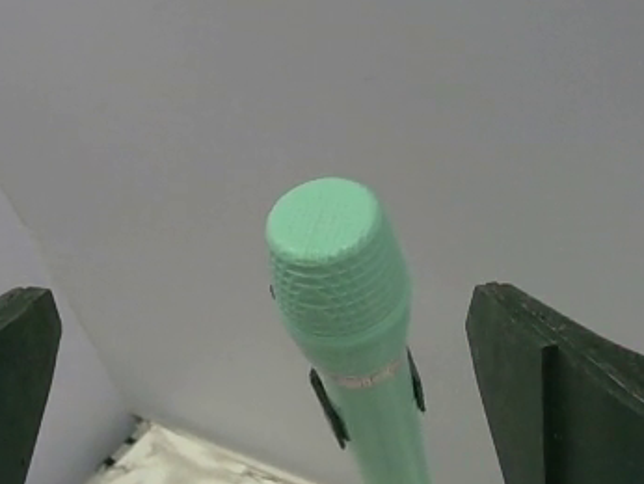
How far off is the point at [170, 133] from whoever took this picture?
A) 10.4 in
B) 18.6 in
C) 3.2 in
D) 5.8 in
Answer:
B
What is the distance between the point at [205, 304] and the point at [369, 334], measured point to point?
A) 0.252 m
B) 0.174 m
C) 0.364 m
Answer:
C
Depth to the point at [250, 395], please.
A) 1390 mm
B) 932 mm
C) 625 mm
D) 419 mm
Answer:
C
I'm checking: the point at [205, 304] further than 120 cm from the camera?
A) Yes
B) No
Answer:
B
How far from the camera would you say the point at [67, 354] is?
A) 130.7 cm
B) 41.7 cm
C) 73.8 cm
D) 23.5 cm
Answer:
C
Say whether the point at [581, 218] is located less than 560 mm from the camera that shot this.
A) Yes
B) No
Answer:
A
